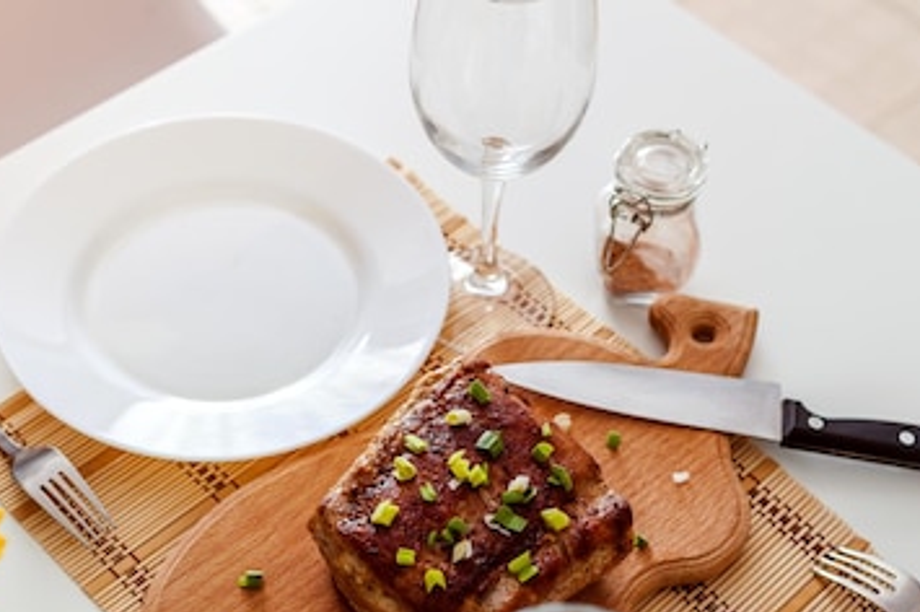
(1) How wide is the seared meat crust, so I know how far to open the claw?
Solution: 5.2 inches
